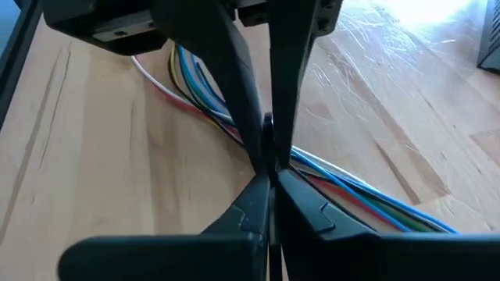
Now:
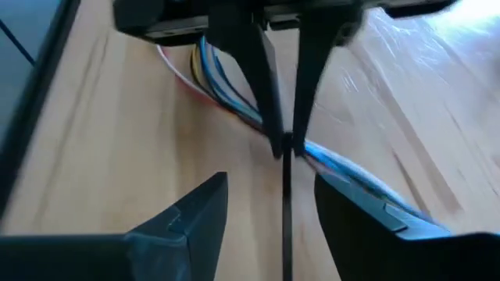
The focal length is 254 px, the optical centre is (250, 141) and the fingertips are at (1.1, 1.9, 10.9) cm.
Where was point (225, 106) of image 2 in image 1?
[207, 114]
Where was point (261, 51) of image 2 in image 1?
[227, 41]
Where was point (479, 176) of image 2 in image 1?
[461, 156]
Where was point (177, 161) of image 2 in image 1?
[153, 175]
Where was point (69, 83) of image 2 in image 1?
[28, 106]
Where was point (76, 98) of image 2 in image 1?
[37, 121]
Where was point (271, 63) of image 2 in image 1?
[242, 57]
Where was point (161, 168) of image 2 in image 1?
[135, 183]
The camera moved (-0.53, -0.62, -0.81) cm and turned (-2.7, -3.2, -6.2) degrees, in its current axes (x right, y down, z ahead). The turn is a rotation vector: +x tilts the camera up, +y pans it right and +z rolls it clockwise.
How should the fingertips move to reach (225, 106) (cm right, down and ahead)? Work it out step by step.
Same point in image 1: (207, 114)
Lens distortion: small
Without the rotation = (207, 114) rotated by (2.7, 3.2, 6.2) degrees = (225, 98)
Shift in y = 98 − 106 = -8 px, too small to triangulate
Estimated depth ≈ 19.8 cm
Right of the camera = (x − centre x) × depth / focal length = (225 − 250) × 19.8 / 254 = -1.9 cm
Down from the camera = (y − centre y) × depth / focal length = (106 − 141) × 19.8 / 254 = -2.7 cm
Offset = (right, down, depth) − fingertips = (-1.9, -2.7, 19.8) − (1.1, 1.9, 10.9) = (-3.0, -4.6, 8.9) cm
Between the fingers? no
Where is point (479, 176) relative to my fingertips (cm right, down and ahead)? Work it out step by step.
Same point in image 1: (461, 156)
Lens distortion: small
Without the rotation = (461, 156) rotated by (2.7, 3.2, 6.2) degrees = (483, 169)
Shift in y = 169 − 176 = -7 px, too small to triangulate
Estimated depth ≈ 17.4 cm
Right of the camera ≈ 15.9 cm
Down from the camera ≈ 2.4 cm
Offset = (right, down, depth) − fingertips = (15.9, 2.4, 17.4) − (1.1, 1.9, 10.9) = (14.8, 0.5, 6.5) cm
Between the fingers? no
